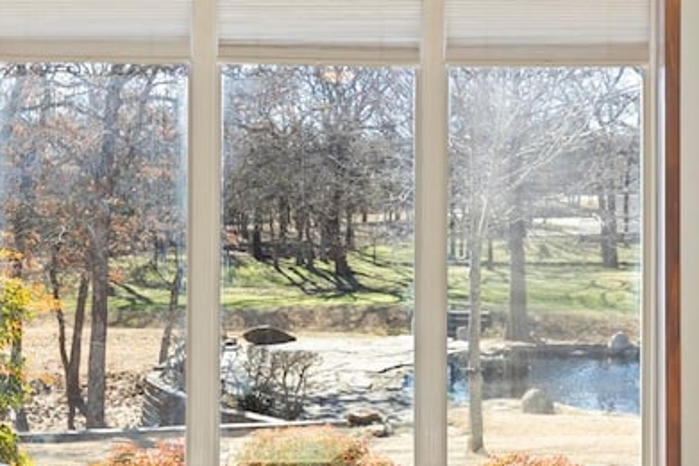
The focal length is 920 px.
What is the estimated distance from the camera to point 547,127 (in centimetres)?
347

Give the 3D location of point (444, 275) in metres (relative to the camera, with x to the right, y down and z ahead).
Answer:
(0.35, 0.16, 3.43)

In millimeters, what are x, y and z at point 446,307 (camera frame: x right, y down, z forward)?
(361, 281, 3444)

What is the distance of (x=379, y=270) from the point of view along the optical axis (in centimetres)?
347

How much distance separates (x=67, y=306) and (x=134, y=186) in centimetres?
52

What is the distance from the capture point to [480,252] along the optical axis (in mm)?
3472

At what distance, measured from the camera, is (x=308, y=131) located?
3446mm

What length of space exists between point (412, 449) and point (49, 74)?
1.96 m

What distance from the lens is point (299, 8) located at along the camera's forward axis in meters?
3.40

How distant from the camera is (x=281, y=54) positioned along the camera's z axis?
339 centimetres

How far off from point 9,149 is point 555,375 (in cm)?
223

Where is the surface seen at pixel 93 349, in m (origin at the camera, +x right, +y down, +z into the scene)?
(-0.97, 0.44, 3.47)

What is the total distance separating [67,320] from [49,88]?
34.6 inches

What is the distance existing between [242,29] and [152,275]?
98 centimetres

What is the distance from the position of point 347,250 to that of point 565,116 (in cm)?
96

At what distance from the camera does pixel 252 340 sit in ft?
11.4

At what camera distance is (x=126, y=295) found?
3.45 m

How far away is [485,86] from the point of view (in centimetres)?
345
